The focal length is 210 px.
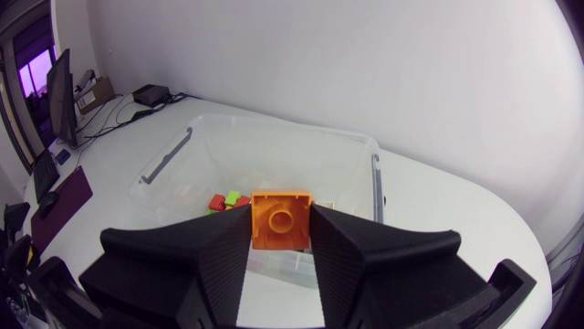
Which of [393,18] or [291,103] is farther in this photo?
[291,103]

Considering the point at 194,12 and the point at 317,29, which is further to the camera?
the point at 194,12

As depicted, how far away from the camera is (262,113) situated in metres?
0.691

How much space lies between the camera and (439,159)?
45.4 cm

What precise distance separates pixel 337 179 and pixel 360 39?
0.322 metres

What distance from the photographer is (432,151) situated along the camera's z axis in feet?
1.497

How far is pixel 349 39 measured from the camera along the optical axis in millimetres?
409

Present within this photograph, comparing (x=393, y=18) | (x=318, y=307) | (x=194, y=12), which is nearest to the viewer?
(x=318, y=307)

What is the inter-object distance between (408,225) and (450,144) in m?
0.262

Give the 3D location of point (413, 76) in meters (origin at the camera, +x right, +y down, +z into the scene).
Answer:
(0.294, -0.176, 0.379)

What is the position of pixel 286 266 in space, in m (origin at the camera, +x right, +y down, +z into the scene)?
(0.002, 0.089, 0.148)

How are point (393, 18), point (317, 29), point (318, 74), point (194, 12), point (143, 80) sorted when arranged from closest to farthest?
point (393, 18) < point (317, 29) < point (318, 74) < point (194, 12) < point (143, 80)

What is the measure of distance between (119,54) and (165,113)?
0.929m

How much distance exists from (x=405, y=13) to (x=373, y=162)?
339 millimetres

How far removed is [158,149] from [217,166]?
323 mm

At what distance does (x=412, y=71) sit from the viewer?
1.230ft

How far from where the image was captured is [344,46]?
42.5 cm

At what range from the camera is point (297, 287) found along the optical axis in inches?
10.70

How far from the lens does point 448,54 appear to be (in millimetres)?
300

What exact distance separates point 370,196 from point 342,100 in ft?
1.192

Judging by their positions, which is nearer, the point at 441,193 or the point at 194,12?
the point at 441,193

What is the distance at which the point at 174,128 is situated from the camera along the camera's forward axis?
0.638 metres

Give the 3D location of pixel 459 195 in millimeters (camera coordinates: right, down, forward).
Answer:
(441, 103, 375)
